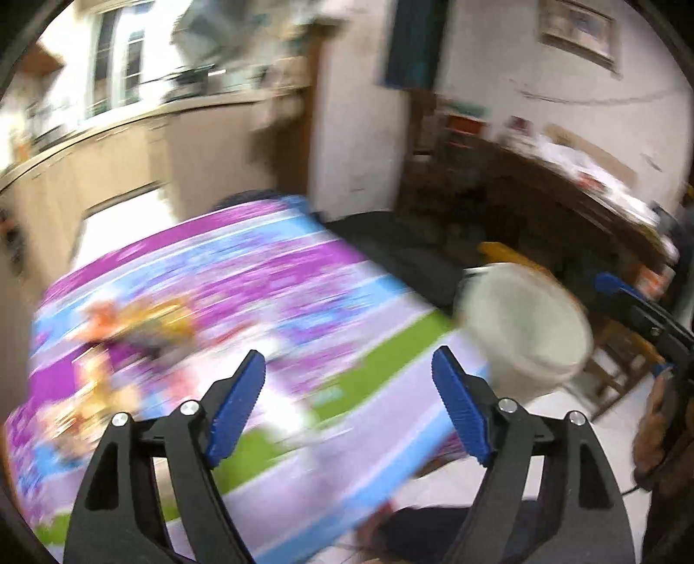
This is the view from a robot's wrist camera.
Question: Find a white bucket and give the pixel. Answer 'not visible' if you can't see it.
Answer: x=524, y=329

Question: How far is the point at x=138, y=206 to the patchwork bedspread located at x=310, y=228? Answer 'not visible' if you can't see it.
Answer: not visible

